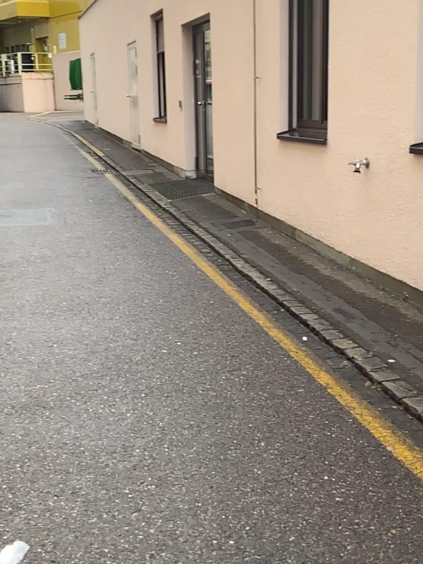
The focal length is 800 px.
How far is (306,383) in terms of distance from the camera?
4.13m

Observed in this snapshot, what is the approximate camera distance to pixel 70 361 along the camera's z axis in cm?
431

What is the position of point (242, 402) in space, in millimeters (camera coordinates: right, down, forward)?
(150, 583, 3894)

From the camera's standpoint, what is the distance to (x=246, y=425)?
366 centimetres

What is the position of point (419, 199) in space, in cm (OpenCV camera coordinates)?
(127, -50, 494)

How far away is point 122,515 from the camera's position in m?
2.89

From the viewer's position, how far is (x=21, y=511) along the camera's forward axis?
114 inches

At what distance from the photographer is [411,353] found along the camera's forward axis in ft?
14.6

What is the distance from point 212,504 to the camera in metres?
2.98

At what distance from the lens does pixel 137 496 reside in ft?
9.91

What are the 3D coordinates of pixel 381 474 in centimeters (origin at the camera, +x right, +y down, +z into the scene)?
(68, 76, 325)

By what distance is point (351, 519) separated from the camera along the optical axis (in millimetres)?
2918
